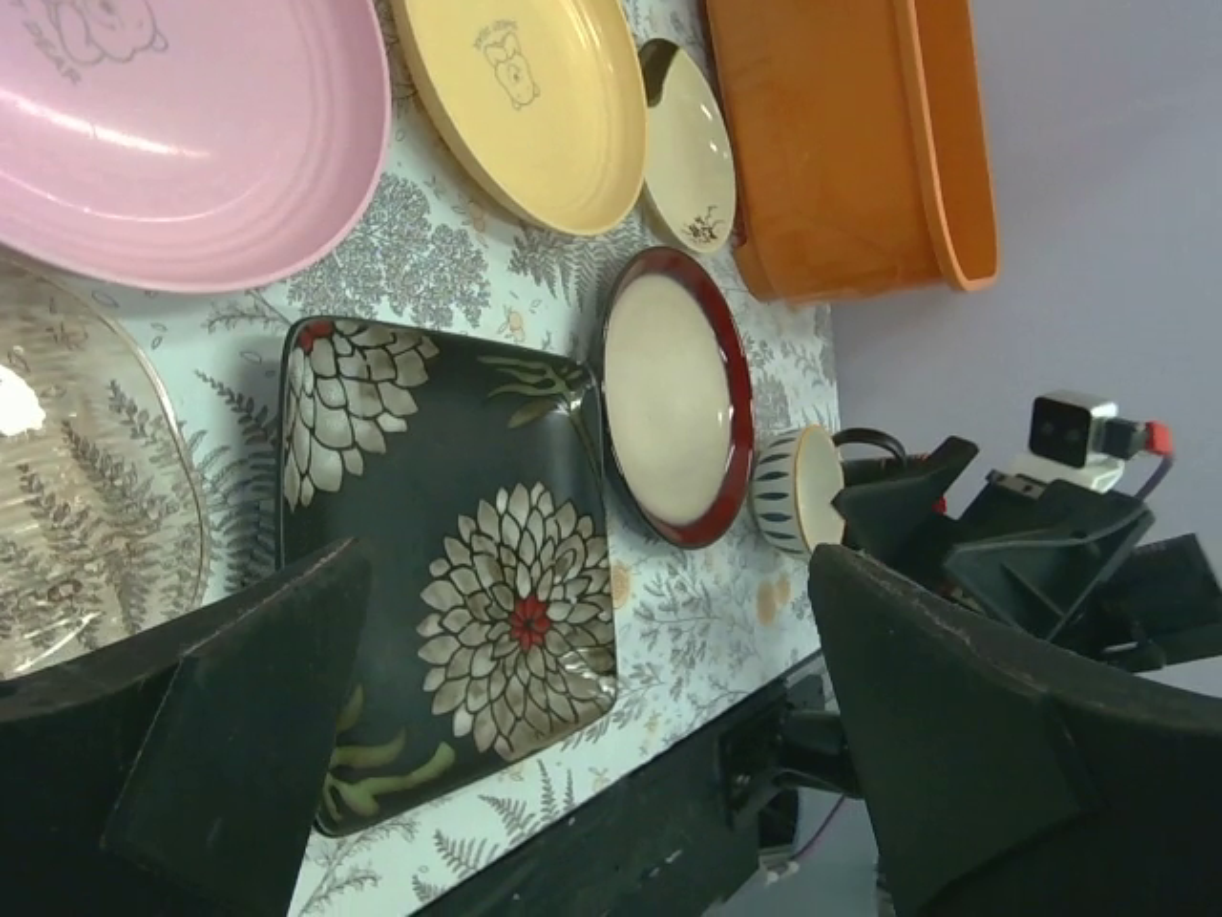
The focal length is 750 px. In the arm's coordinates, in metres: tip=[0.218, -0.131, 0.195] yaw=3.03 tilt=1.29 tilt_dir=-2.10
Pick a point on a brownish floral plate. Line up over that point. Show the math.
Brownish floral plate: pixel (447, 449)
Going straight down, the gripper lands at: (161, 575)
Offset right in the image ~ 0.114 m
Offset up in the image ~ 0.063 m
Image right, in the arm's axes = (cos(yaw), sin(yaw)) = (cos(3.03), sin(3.03)) = (-0.994, 0.111)
Image up, in the arm's axes = (-sin(yaw), cos(yaw)) = (-0.111, -0.994)
Move = offset right * image right + offset up * image up = 0.114 * (-0.994, 0.111) + 0.063 * (-0.111, -0.994) = (-0.120, -0.050) m
Goal = tip + move = (0.218, -0.131) + (-0.120, -0.050) = (0.098, -0.181) m
Length of the move = sqrt((-0.120)**2 + (-0.050)**2) = 0.130 m
Lined up before moving (within 0.02 m)? 0.130 >= 0.02, so no
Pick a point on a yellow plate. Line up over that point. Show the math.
Yellow plate: pixel (527, 85)
Going straight down, the gripper lands at: (161, 575)
Offset right in the image ~ 0.158 m
Offset up in the image ~ 0.281 m
Image right, in the arm's axes = (cos(yaw), sin(yaw)) = (cos(3.03), sin(3.03)) = (-0.994, 0.111)
Image up, in the arm's axes = (-sin(yaw), cos(yaw)) = (-0.111, -0.994)
Move = offset right * image right + offset up * image up = 0.158 * (-0.994, 0.111) + 0.281 * (-0.111, -0.994) = (-0.188, -0.262) m
Goal = tip + move = (0.218, -0.131) + (-0.188, -0.262) = (0.030, -0.393) m
Length of the move = sqrt((-0.188)**2 + (-0.262)**2) = 0.322 m
Lined up before moving (within 0.02 m)? 0.322 >= 0.02, so no
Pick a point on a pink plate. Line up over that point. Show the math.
Pink plate: pixel (193, 148)
Going straight down, the gripper lands at: (161, 575)
Offset right in the image ~ -0.010 m (measured parallel to the ground, though from here the point appears right of the landing spot)
Offset up in the image ~ 0.153 m
Image right, in the arm's axes = (cos(yaw), sin(yaw)) = (cos(3.03), sin(3.03)) = (-0.994, 0.111)
Image up, in the arm's axes = (-sin(yaw), cos(yaw)) = (-0.111, -0.994)
Move = offset right * image right + offset up * image up = -0.010 * (-0.994, 0.111) + 0.153 * (-0.111, -0.994) = (-0.007, -0.153) m
Goal = tip + move = (0.218, -0.131) + (-0.007, -0.153) = (0.211, -0.284) m
Length of the move = sqrt((-0.007)**2 + (-0.153)**2) = 0.153 m
Lined up before moving (within 0.02 m)? 0.153 >= 0.02, so no
